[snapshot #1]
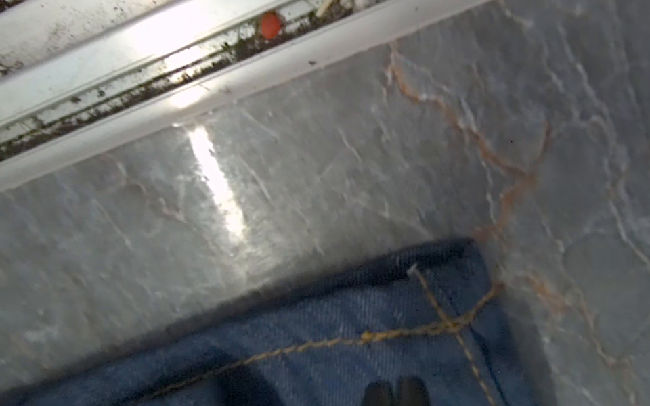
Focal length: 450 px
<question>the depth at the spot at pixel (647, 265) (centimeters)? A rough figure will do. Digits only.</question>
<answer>10</answer>
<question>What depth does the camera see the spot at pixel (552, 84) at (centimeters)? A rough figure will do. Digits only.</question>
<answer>9</answer>
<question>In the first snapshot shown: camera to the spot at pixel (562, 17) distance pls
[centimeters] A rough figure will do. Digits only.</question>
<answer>8</answer>
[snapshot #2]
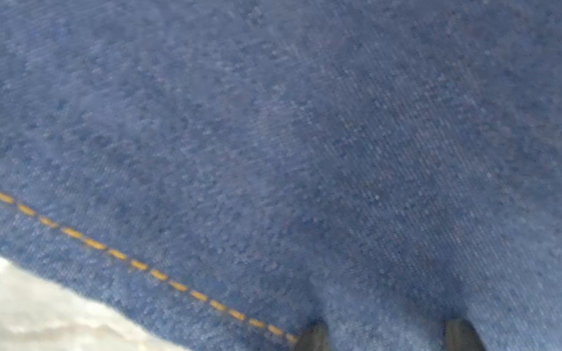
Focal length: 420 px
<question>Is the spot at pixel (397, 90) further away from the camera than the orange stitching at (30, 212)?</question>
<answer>Nope</answer>
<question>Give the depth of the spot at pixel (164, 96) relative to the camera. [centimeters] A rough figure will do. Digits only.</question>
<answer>9</answer>
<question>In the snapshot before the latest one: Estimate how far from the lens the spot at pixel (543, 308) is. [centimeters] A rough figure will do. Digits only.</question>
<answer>11</answer>
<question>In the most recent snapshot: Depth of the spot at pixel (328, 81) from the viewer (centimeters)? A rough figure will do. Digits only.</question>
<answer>8</answer>
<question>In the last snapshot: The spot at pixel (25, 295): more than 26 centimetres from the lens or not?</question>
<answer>Nope</answer>
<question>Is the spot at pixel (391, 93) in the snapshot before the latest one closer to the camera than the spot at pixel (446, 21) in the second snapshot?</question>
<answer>Nope</answer>
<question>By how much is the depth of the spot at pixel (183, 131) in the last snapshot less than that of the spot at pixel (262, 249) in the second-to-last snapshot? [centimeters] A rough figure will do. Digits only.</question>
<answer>3</answer>
